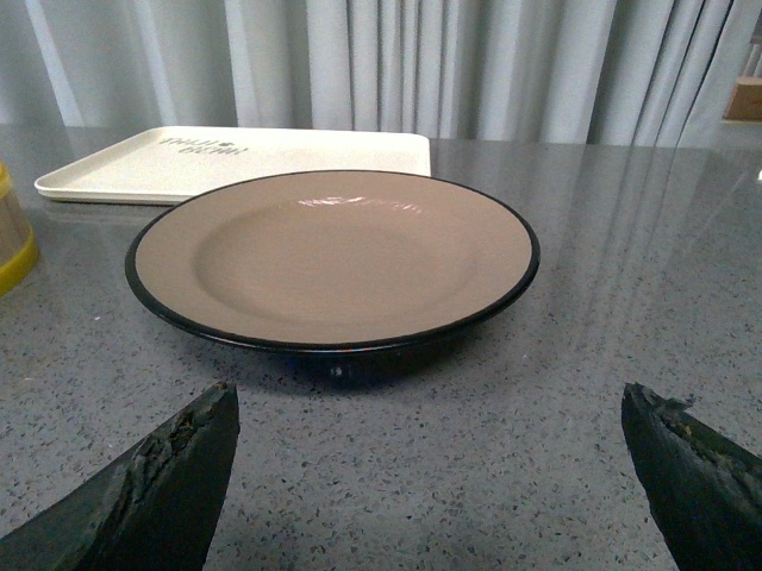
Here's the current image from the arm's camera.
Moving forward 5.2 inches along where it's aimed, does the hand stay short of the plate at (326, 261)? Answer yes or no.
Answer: Yes
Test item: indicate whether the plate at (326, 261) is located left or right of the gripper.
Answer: Left
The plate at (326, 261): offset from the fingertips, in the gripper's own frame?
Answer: Left 1.7 inches, down 2.6 inches and forward 7.9 inches
